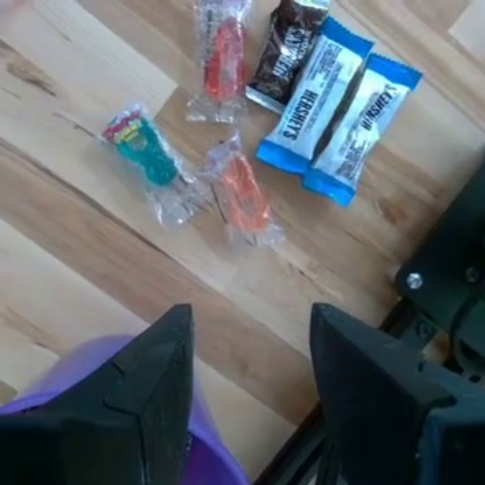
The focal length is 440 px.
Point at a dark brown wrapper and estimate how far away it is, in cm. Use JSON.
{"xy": [297, 43], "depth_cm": 26.1}
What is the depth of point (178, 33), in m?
0.266
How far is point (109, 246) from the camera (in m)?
0.281
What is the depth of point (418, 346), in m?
0.279
